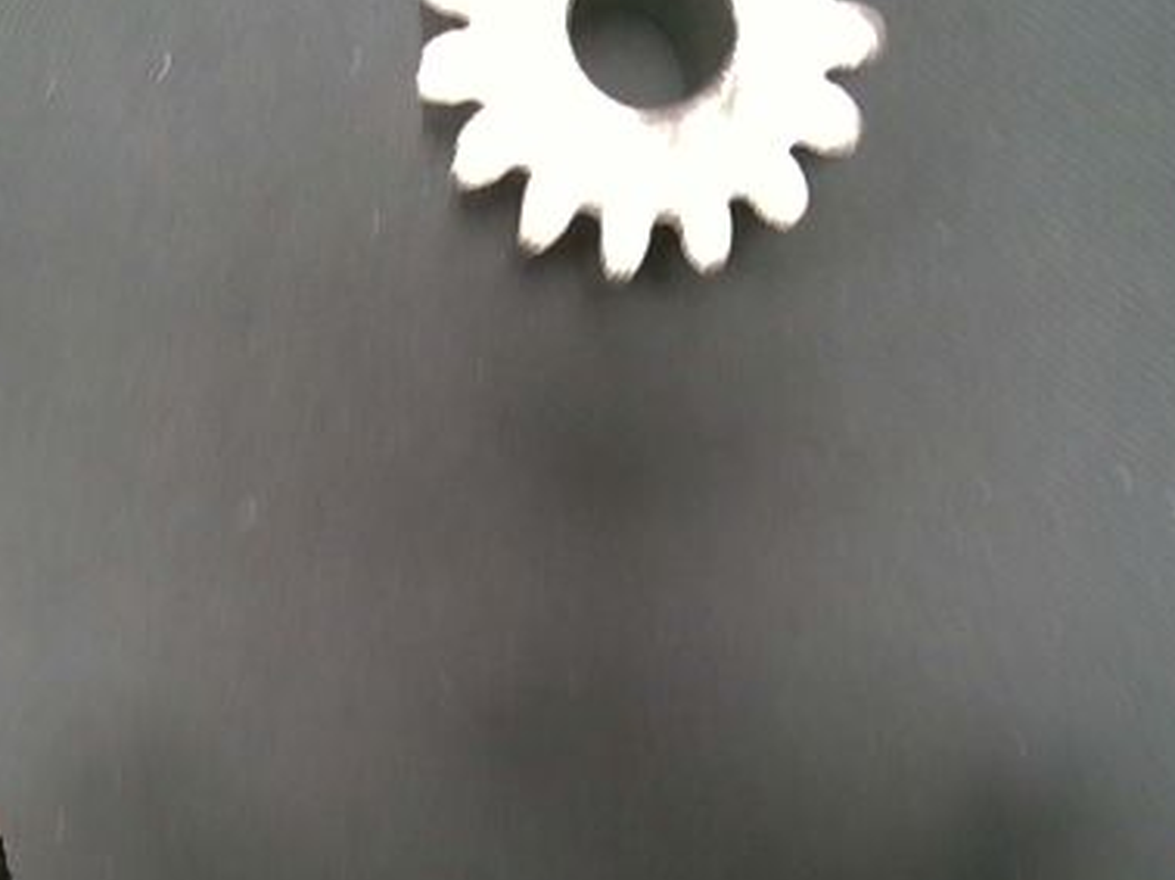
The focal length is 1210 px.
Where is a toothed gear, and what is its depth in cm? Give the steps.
Location: (638, 169)
Edges: (424, 57), (871, 57)
Size in pixels = 871 − 424 = 447 px
Real size ≈ 4.6 cm
Distance from the camera = focal length × real size ÷ size in pixels = 1210 × 4.6 ÷ 447 = 12.5 cm
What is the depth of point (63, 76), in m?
0.130
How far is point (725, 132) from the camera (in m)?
0.124
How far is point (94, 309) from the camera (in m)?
0.135
